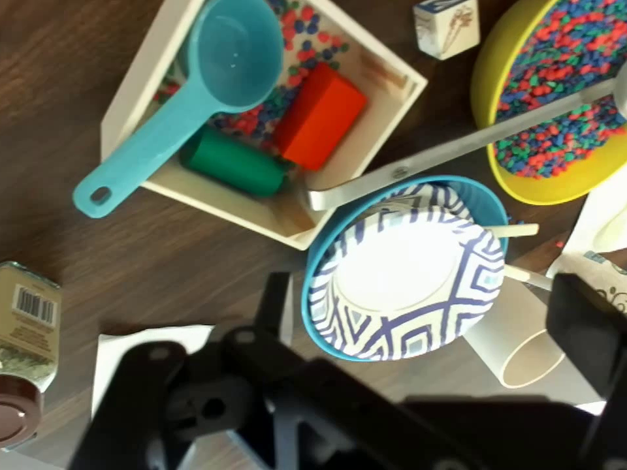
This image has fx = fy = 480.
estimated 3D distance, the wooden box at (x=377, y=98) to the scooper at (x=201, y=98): 0.114 m
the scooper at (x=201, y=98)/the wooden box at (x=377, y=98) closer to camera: the scooper
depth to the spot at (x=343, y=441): 0.079 m
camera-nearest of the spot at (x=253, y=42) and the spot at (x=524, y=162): the spot at (x=253, y=42)
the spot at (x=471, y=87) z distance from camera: 0.349 m
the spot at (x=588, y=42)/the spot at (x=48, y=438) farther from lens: the spot at (x=48, y=438)
